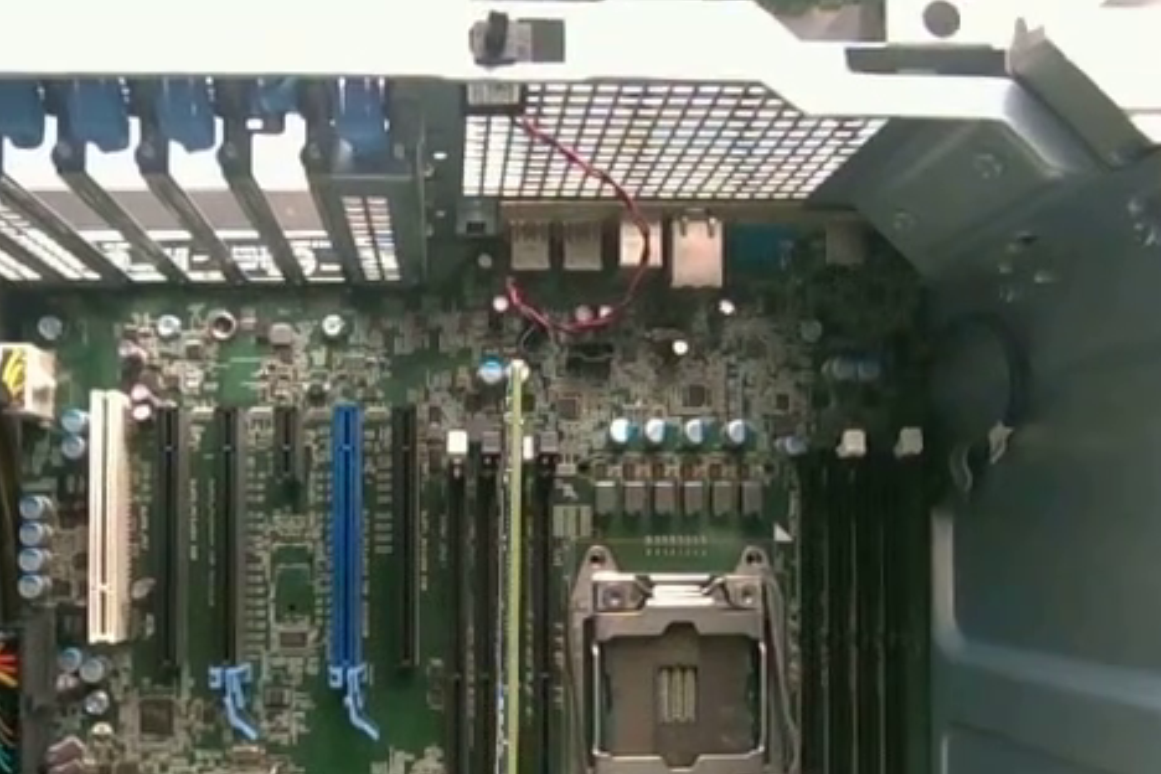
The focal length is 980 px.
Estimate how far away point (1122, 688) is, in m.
0.251
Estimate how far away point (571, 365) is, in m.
0.349
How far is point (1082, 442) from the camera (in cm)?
26.9
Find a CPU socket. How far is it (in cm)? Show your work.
Location: (680, 723)
Edge pixels: (574, 692), (787, 692)
Span in the image = 787 − 574 = 213 px
Physical span ≈ 7.6 cm
Depth = focal length × physical span ÷ span in the image = 980 × 7.6 ÷ 213 = 35.0 cm
